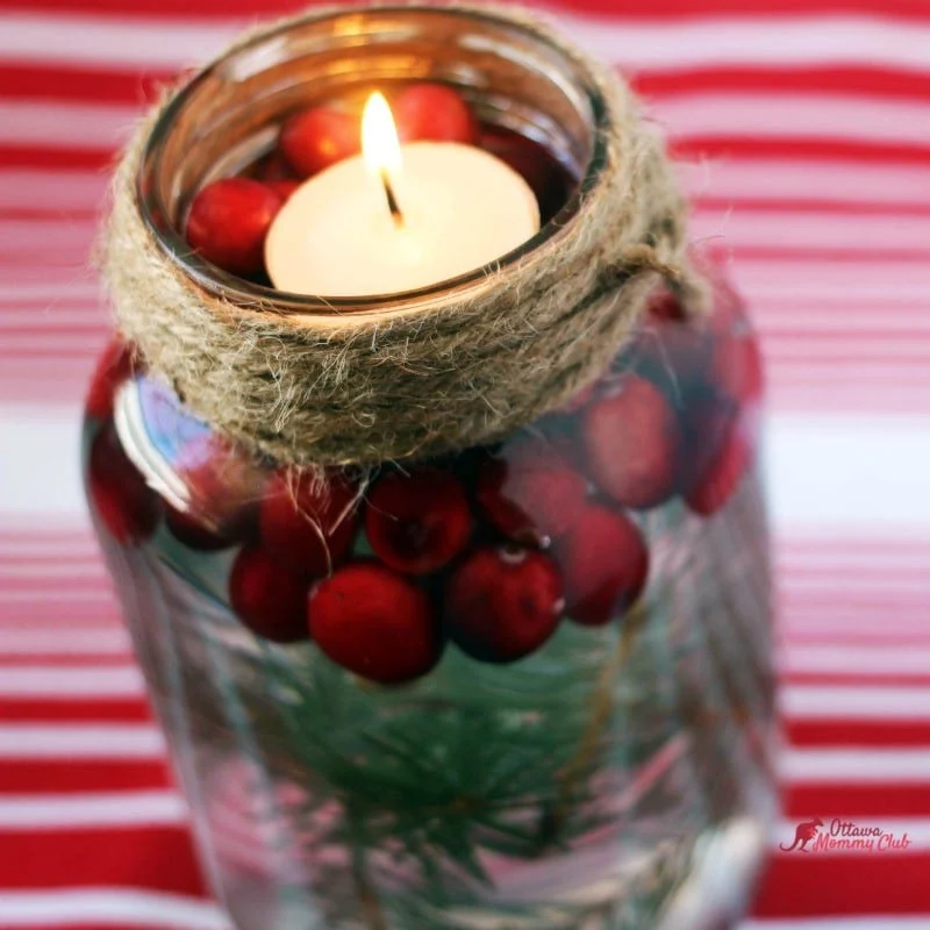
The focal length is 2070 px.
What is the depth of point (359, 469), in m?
0.282
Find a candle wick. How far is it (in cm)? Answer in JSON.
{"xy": [392, 200], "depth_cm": 28.4}
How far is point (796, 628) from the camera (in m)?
0.401
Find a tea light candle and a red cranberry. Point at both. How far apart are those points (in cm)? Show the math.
Tea light candle: at (398, 215), depth ≈ 28.7 cm
Red cranberry: at (632, 444), depth ≈ 28.9 cm
Offset in the image plane ≈ 4.6 cm
Depth offset = 28.9 − 28.7 = 0.2 cm
Total distance = √(offset in the image plane² + depth offset²) = √(4.6² + 0.2²) = 4.6 cm
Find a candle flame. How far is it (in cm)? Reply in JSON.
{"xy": [380, 137], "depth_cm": 28.4}
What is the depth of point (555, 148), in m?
0.304
